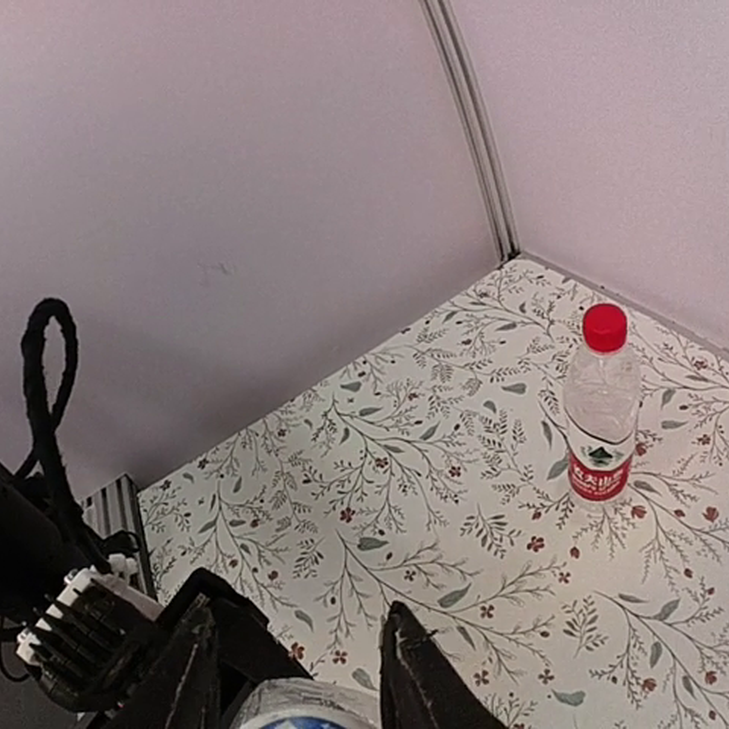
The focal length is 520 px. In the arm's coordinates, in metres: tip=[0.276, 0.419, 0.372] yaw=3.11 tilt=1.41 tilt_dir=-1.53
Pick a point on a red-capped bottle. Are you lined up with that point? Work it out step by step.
Red-capped bottle: pixel (600, 415)
Where the gripper would land, going straight down: below the picture
Offset right in the picture ≈ 0.156 m
Offset up in the picture ≈ 0.204 m
Picture right, in the arm's axes = (cos(yaw), sin(yaw)) = (cos(3.11), sin(3.11)) = (-1.000, 0.032)
Picture up, in the arm's axes = (-sin(yaw), cos(yaw)) = (-0.032, -1.000)
Move = offset right × picture right + offset up × picture up = 0.156 × (-1.000, 0.032) + 0.204 × (-0.032, -1.000) = (-0.163, -0.199) m
Target = tip + move = (0.276, 0.419) + (-0.163, -0.199) = (0.113, 0.220) m
Distance to move = √((-0.163)² + (-0.199)²) = 0.257 m
Lined up (within 0.02 m)? 0.257 ≥ 0.02, so no
